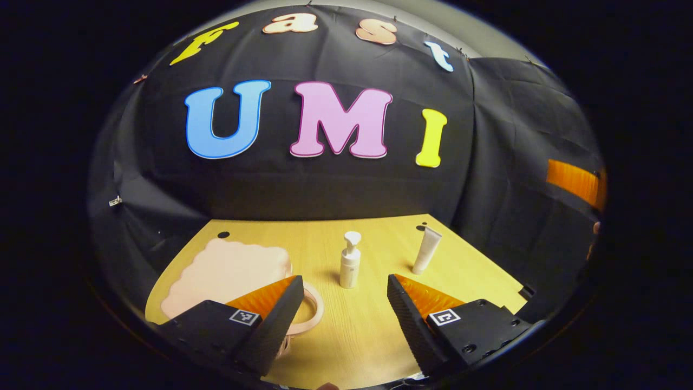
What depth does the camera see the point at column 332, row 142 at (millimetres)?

569 millimetres

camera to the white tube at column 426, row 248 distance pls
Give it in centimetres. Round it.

40 centimetres

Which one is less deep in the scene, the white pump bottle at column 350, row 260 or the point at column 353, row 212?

The white pump bottle at column 350, row 260

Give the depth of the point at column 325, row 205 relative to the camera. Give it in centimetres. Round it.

69 centimetres

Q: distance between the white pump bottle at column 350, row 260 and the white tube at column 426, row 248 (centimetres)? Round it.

20 centimetres

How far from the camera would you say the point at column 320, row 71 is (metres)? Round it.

0.44 metres

